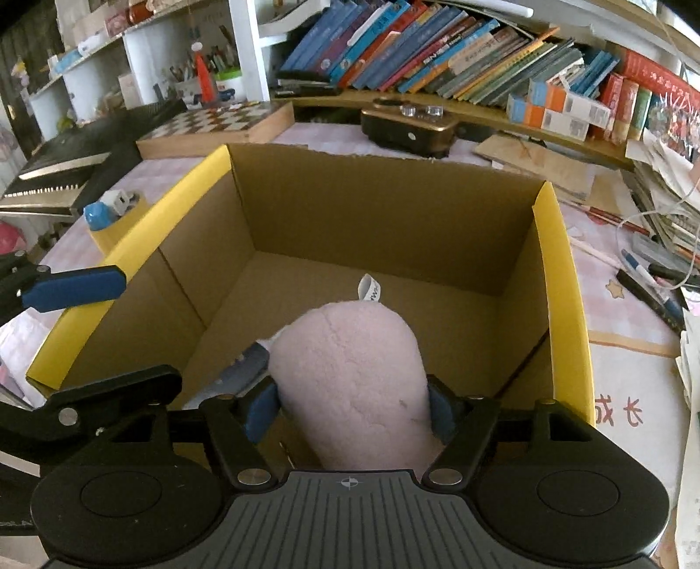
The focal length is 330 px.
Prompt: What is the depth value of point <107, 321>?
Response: 148 millimetres

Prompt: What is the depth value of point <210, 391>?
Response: 179 millimetres

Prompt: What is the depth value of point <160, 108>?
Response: 546 millimetres

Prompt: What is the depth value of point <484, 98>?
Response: 463 millimetres

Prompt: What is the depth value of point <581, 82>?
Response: 361 millimetres

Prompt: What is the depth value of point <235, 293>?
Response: 275 millimetres

